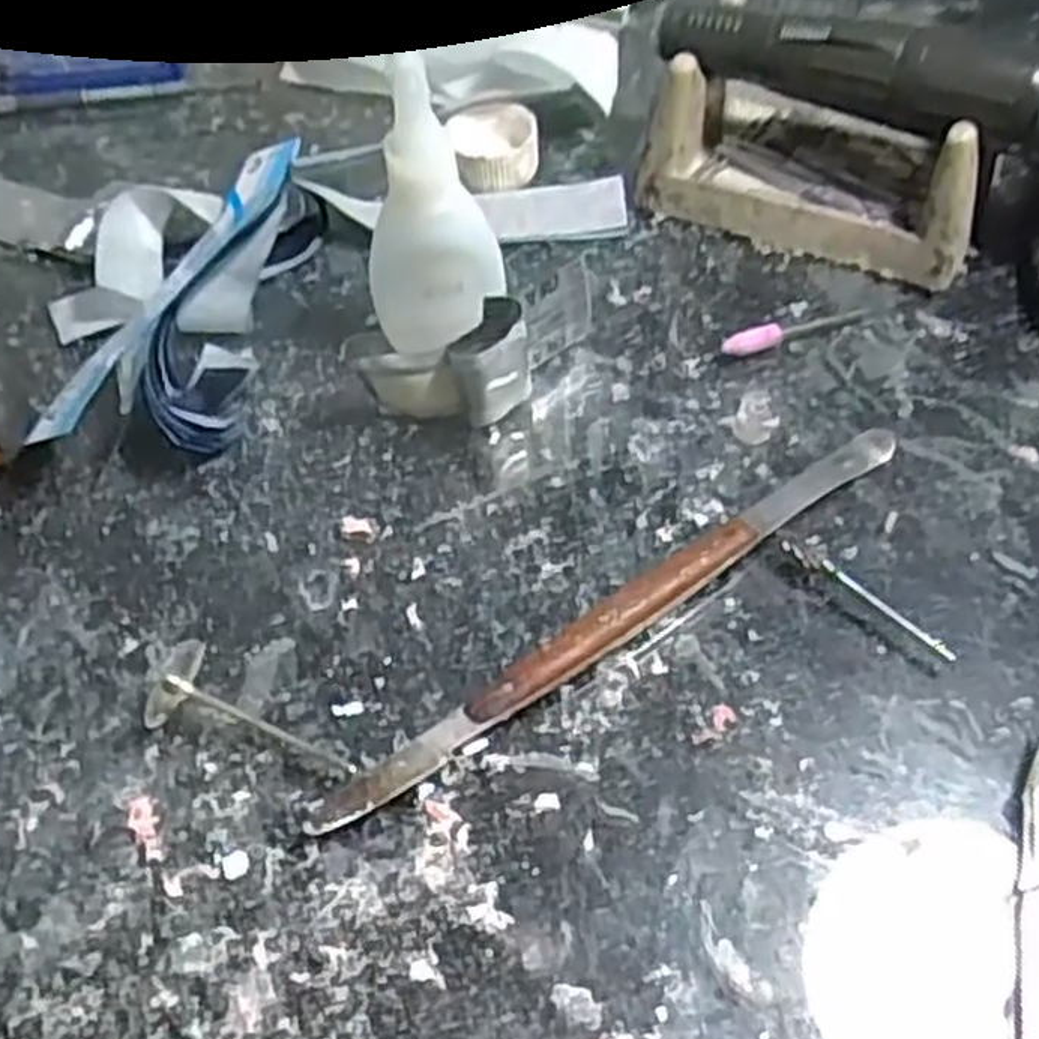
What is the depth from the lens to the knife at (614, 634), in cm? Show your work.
Opposite edges: (310, 833), (888, 431)
Actual size parallel to the image plane ~ 16.8 cm
Apparent size = sqrt((888 - 310)**2 + (833 - 431)**2) = 704 px
Focal length ~ 1090 px
Distance = focal length * actual size / apparent size = 1090 * 16.8 / 704 = 26.0 cm
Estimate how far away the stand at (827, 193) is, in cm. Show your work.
Opposite edges: (647, 135), (974, 214)
Actual size parallel to the image plane ~ 10.1 cm
Apparent size = sqrt((974 - 647)**2 + (214 - 135)**2) = 336 px
Distance = focal length * actual size / apparent size = 1090 * 10.1 / 336 = 32.8 cm
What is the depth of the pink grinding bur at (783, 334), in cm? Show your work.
Opposite edges: (721, 354), (863, 309)
Actual size parallel to the image plane ~ 4.2 cm
Apparent size = sqrt((863 - 721)**2 + (354 - 309)**2) = 149 px
Distance = focal length * actual size / apparent size = 1090 * 4.2 / 149 = 30.7 cm
